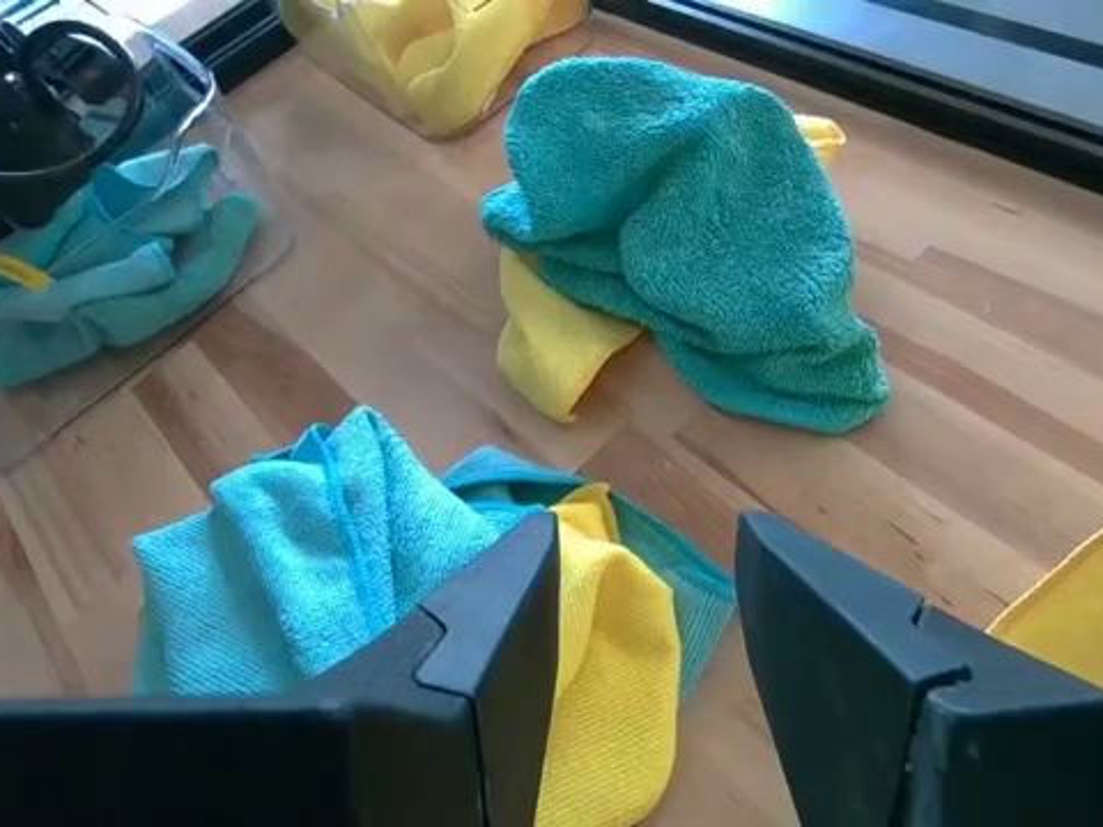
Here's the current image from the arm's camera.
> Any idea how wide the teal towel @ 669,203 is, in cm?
~11.6 cm.
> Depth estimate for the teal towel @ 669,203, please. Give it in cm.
~32.9 cm.
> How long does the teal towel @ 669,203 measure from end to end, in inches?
~7.8 in.
